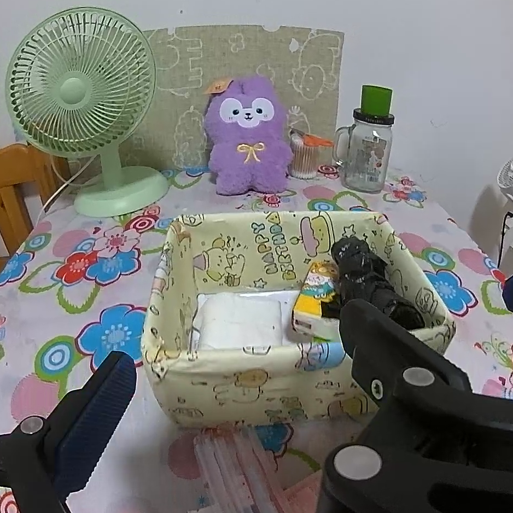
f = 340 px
The yellow cartoon-print fabric bin at (x=251, y=249) is the target; the vertical direction the purple plush toy at (x=244, y=121) needs to travel in the image is down.
toward the purple plush toy at (x=244, y=121), the camera-relative depth direction for the yellow cartoon-print fabric bin at (x=251, y=249): farther
